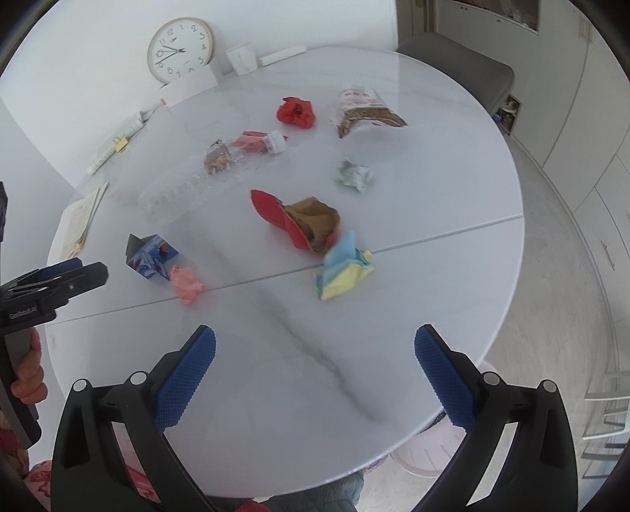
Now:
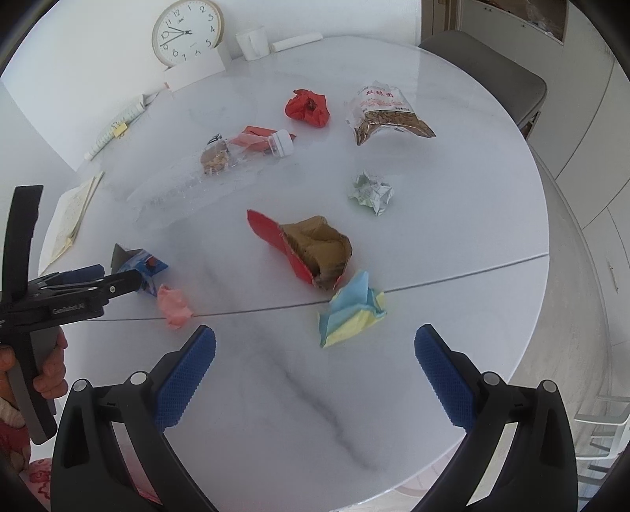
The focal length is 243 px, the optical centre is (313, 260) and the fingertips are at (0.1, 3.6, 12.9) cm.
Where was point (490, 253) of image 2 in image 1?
[465, 217]
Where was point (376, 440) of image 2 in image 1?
[377, 389]
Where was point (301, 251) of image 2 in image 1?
[297, 220]
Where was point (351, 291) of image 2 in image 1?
[340, 249]
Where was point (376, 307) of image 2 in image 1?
[363, 261]
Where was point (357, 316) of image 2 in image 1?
[348, 269]
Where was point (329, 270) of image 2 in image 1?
[322, 235]
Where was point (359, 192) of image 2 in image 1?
[343, 175]
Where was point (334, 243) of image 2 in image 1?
[324, 215]
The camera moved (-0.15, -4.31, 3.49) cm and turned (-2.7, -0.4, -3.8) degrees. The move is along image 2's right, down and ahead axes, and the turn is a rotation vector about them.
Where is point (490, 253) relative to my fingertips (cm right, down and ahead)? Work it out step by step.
Same point in image 1: (465, 217)
Lens distortion: too large to triangulate
Depth by eye ≈ 20.2 cm
Right of the camera ≈ 18.3 cm
Down from the camera ≈ -0.7 cm
Offset = (right, down, depth) − fingertips = (18.3, -0.7, 20.2) − (0.1, 3.6, 12.9) = (18.2, -4.3, 7.3) cm
Between the fingers? no
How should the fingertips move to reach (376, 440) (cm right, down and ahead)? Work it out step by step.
Same point in image 1: (377, 389)
Lens distortion: too large to triangulate
Depth by eye ≈ 15.7 cm
Right of the camera ≈ 5.2 cm
Down from the camera ≈ 15.1 cm
Offset = (right, down, depth) − fingertips = (5.2, 15.1, 15.7) − (0.1, 3.6, 12.9) = (5.1, 11.5, 2.8) cm
Between the fingers? no
